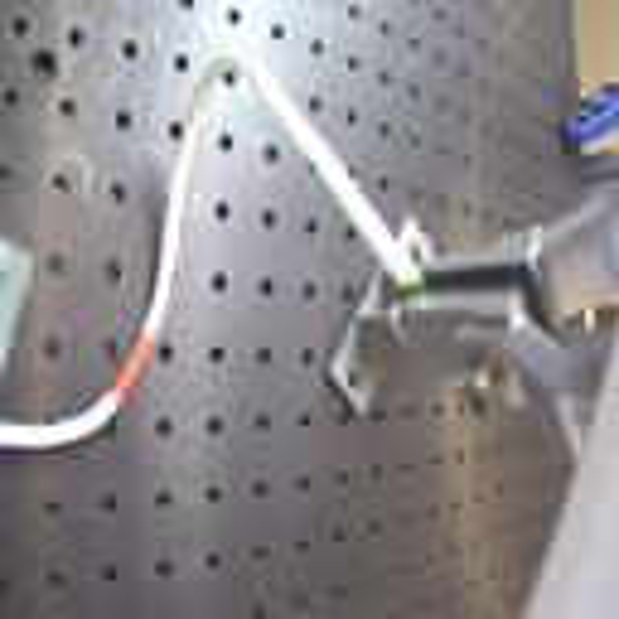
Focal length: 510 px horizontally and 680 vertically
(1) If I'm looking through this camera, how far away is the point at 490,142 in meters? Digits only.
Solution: 0.347
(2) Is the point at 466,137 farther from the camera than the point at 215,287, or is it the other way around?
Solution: point at 466,137
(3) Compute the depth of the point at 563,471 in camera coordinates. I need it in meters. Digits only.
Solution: 0.415
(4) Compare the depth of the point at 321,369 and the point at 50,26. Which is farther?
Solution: point at 321,369
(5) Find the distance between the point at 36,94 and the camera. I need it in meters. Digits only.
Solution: 0.180
